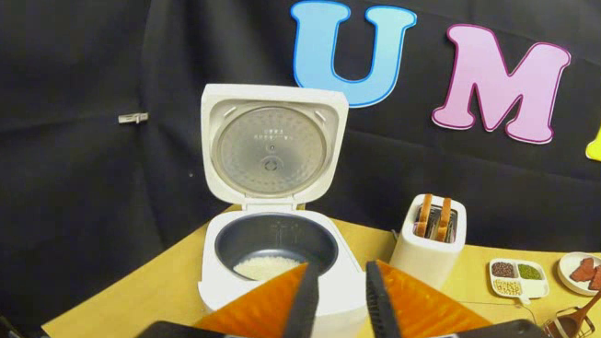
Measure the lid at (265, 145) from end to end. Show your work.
Actual size ~ 24.4 cm
Opposite edges: (201, 143), (340, 148)
Apparent size = sqrt((340 - 201)**2 + (148 - 143)**2) = 139 px
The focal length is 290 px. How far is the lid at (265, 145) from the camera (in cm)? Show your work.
Depth = focal length * actual size / apparent size = 290 * 24.4 / 139 = 50.9 cm
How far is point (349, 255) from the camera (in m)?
0.43
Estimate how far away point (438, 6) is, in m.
0.65
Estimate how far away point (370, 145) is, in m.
0.76
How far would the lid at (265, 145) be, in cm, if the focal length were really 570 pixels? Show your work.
Depth = focal length * actual size / apparent size = 570 * 24.4 / 139 = 100.1 cm
